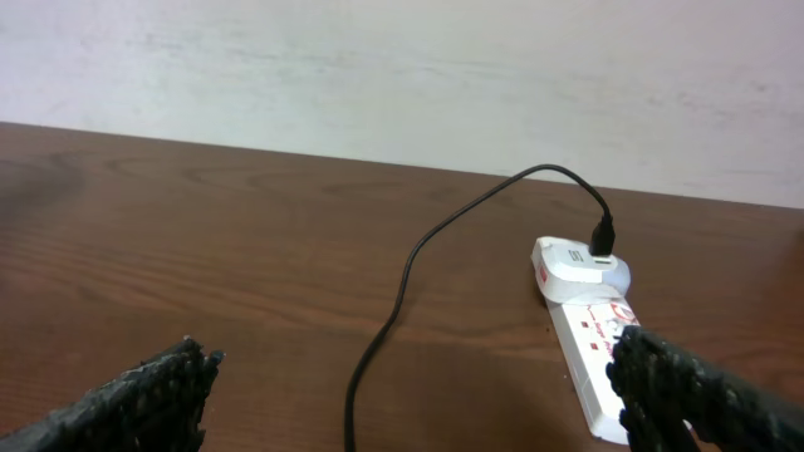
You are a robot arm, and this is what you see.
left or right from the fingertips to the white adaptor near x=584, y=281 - right
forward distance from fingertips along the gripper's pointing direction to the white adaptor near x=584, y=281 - 203 millimetres
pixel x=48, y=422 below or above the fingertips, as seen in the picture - below
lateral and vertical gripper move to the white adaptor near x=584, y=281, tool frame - right 146 millimetres, down 104 millimetres
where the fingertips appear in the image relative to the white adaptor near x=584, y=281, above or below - below
